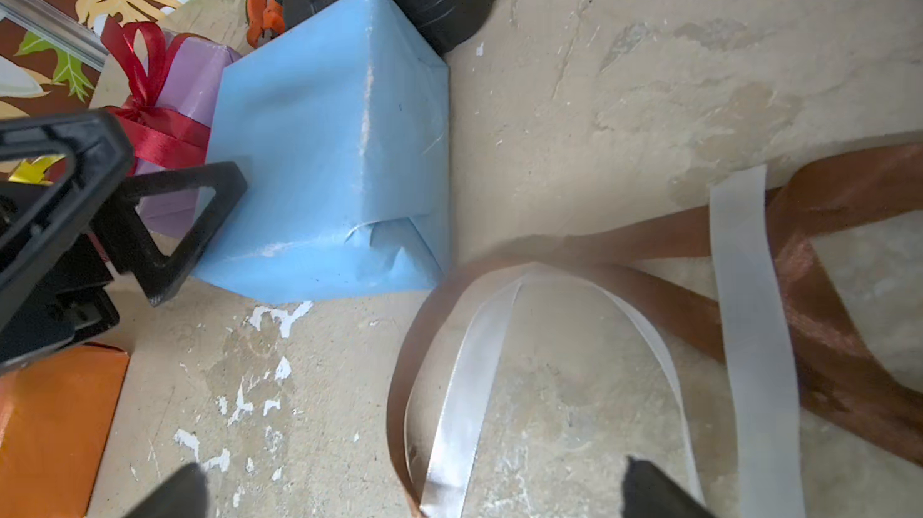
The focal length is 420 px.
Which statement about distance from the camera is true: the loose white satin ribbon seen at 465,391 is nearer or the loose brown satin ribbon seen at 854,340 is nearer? The loose brown satin ribbon is nearer
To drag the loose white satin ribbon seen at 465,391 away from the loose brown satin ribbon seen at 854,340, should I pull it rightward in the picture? No
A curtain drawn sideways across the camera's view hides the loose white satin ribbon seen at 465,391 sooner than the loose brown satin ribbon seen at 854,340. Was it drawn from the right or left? Left
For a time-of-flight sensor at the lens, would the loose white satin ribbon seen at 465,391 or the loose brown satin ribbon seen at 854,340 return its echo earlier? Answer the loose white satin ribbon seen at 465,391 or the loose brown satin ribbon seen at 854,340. The loose brown satin ribbon
